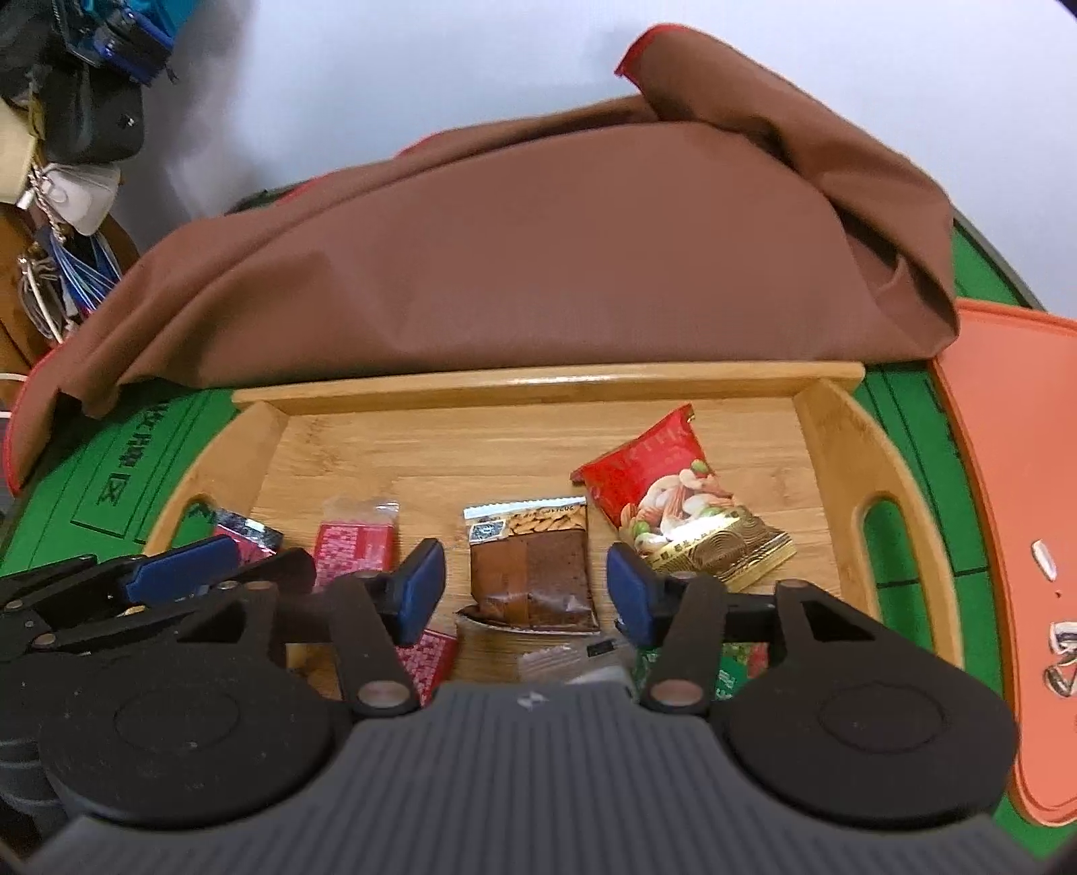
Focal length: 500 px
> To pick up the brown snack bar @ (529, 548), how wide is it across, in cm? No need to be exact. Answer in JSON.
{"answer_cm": 5}
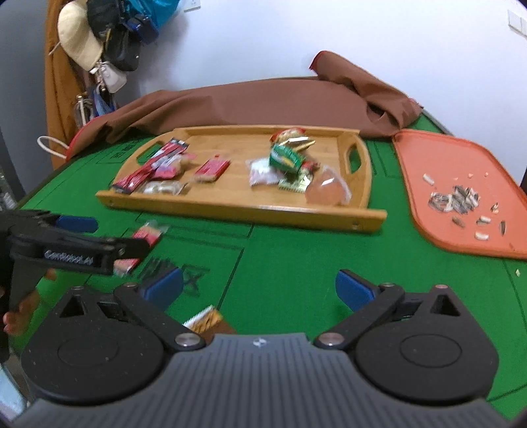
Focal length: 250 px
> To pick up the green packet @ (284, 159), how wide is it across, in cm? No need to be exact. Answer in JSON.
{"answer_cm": 4}
